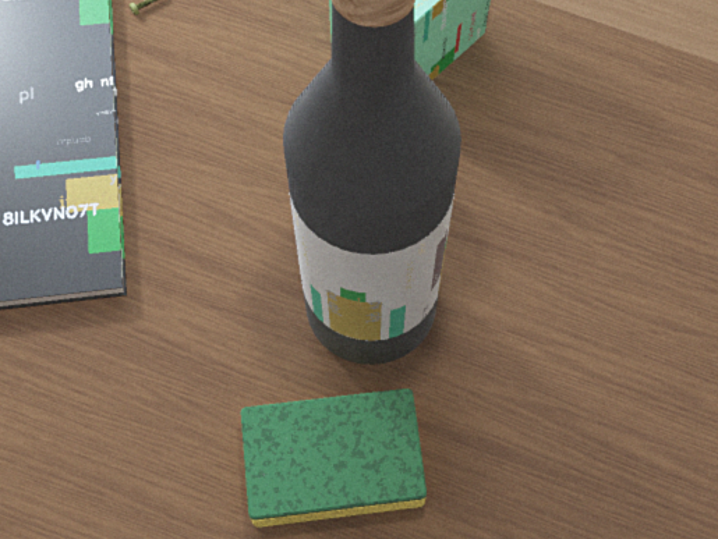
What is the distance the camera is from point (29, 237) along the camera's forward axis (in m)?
0.645

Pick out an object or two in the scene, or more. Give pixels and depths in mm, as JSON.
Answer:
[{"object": "sponge", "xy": [332, 457], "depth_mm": 576}, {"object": "bottle", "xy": [371, 159], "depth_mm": 434}]

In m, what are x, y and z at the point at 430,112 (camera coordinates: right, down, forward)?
(0.028, -0.062, 0.437)

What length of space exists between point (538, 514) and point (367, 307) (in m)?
0.155

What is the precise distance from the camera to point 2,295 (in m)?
0.630

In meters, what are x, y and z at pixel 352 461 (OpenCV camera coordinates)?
(-0.004, 0.101, 0.575)

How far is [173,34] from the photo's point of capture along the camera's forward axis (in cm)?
71.7

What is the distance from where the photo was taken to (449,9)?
0.646 metres

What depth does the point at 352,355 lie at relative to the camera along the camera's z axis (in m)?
0.616

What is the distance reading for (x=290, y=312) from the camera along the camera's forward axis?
2.093ft

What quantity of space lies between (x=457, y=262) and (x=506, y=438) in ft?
0.362

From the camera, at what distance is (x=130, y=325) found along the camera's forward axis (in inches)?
25.03

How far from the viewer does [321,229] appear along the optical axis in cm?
48.1
